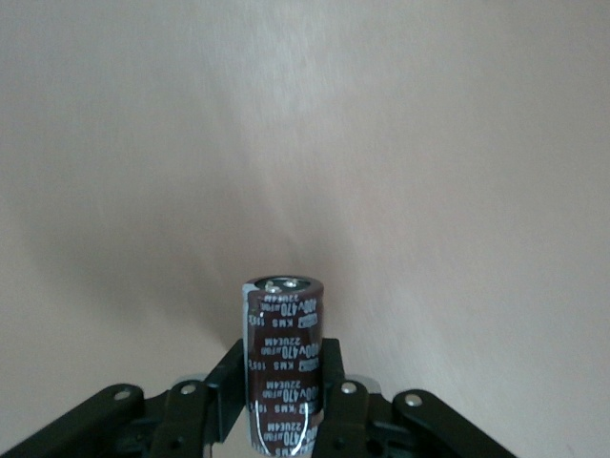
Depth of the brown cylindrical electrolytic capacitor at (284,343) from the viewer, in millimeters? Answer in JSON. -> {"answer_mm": 122}
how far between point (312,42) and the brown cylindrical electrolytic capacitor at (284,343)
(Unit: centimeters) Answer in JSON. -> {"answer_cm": 12.7}
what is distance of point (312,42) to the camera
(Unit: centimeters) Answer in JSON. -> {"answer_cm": 16.2}
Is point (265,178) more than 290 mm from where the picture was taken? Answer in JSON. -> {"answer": false}
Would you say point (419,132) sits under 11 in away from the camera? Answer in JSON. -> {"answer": true}
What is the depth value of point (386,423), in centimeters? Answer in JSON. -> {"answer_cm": 10.8}
